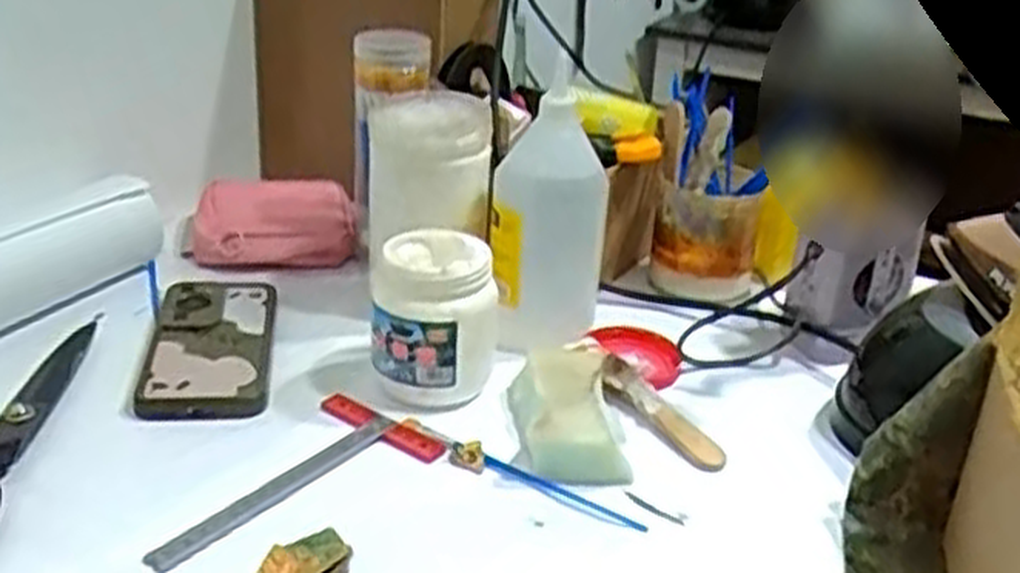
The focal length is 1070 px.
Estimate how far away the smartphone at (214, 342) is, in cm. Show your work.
Opposite edges: (141, 363), (271, 362)
True size across the line of sight: about 8.7 cm
Size in pixels = sqrt((271 - 141)^2 + (363 - 362)^2) = 130 px
Depth = focal length * true size / size in pixels = 1070 * 8.7 / 130 = 71.6 cm
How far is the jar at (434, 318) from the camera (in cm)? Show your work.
Opposite edges: (434, 228), (434, 409)
True size across the line of sight: about 11.4 cm
Size in pixels = 409 - 228 = 181 px
Depth = focal length * true size / size in pixels = 1070 * 11.4 / 181 = 67.4 cm
